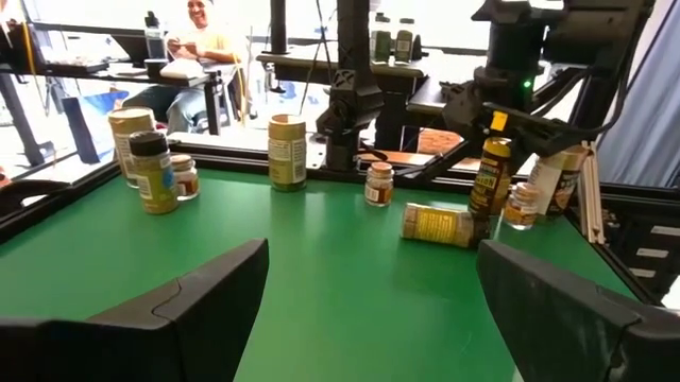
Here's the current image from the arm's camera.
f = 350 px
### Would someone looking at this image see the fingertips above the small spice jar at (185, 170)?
No.

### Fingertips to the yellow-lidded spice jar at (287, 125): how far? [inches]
16.1 in.

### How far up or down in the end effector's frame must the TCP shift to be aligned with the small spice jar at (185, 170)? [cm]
7.9 cm down.

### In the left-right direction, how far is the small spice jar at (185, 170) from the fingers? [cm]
23.6 cm to the left.

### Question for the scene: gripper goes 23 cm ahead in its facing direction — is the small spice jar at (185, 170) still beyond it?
Yes.

